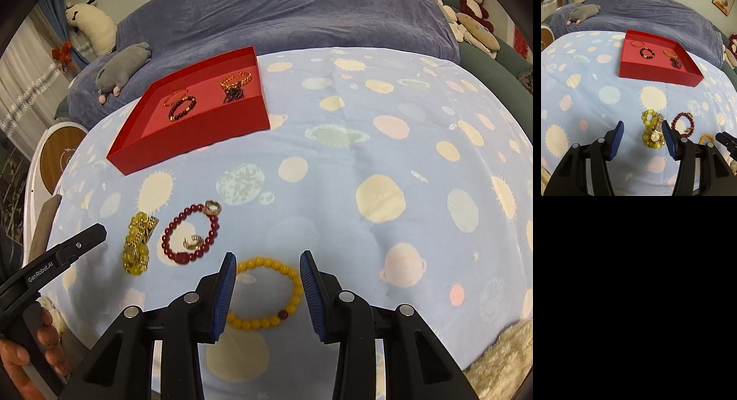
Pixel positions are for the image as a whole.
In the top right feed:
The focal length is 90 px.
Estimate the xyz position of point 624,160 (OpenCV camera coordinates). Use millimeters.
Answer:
(-25, 101, 125)

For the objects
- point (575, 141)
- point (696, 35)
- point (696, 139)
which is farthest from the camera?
point (696, 35)

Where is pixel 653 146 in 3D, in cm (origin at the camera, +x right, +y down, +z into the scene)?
(2.4, 8.4, 14.6)

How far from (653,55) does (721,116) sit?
1.091 ft

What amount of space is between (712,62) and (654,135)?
125.7 centimetres

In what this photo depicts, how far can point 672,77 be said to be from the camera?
0.22m

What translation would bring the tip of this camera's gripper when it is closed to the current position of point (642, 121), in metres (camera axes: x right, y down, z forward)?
(0.001, 0.008, 0.040)

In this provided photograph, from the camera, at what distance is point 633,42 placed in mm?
330

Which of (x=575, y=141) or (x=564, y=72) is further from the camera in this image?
(x=564, y=72)

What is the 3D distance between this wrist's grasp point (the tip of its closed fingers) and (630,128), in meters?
0.04

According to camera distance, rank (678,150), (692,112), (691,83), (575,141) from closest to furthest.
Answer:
(678,150) → (575,141) → (692,112) → (691,83)

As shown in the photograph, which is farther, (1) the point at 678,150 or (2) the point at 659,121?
(2) the point at 659,121

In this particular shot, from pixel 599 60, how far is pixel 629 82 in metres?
0.12

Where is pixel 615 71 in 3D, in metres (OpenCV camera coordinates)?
(-0.059, -0.067, 0.224)

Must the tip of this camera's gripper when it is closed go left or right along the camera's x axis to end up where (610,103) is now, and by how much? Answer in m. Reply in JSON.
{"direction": "left", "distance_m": 0.061}

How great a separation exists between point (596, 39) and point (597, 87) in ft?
0.91

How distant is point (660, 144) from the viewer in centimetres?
15.0

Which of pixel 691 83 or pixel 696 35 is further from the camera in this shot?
pixel 696 35

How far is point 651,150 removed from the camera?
143 millimetres

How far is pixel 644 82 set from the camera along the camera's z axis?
22.4 centimetres

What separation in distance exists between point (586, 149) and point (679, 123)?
18.0 centimetres

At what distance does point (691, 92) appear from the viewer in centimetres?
24.7

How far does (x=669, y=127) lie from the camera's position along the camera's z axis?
0.334ft

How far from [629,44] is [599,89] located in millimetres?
235

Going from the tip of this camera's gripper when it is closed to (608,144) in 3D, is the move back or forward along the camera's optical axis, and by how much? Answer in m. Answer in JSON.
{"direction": "back", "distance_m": 0.057}

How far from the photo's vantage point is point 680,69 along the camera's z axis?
29.9cm

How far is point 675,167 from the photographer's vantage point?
0.427 ft
